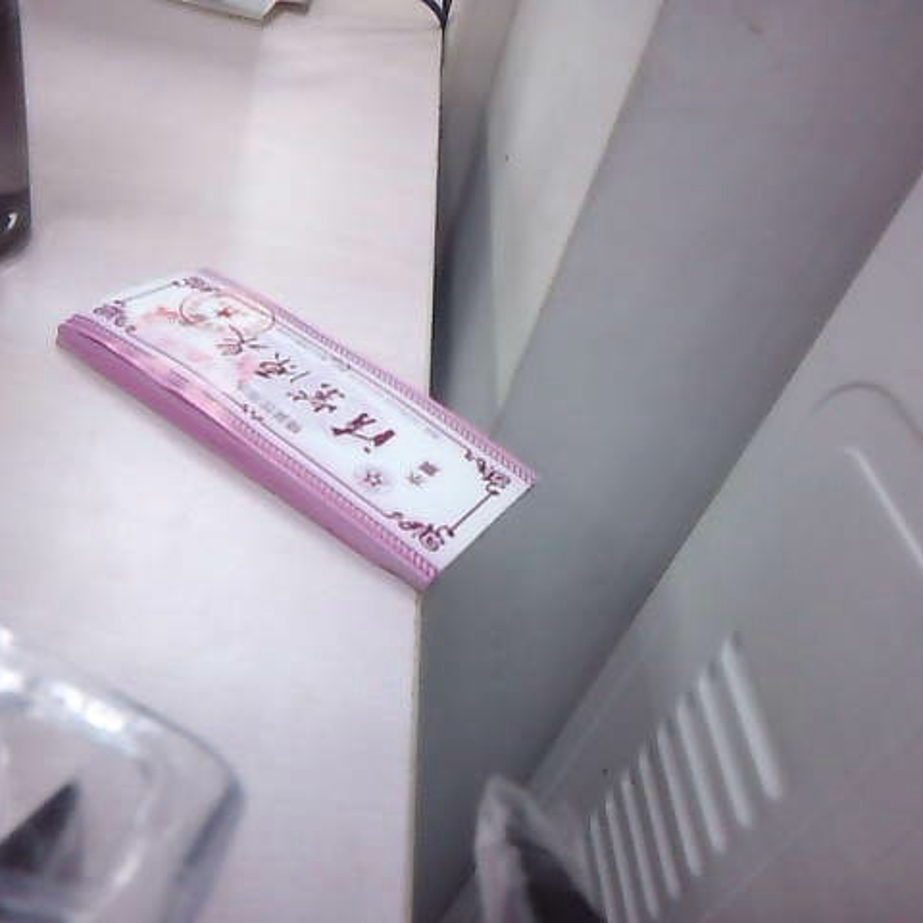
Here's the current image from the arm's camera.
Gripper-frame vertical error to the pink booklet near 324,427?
It's 0.03 meters down in the gripper's frame.
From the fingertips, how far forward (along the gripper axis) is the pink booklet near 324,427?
0.15 meters more.
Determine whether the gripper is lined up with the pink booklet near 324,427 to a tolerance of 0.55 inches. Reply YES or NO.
NO.
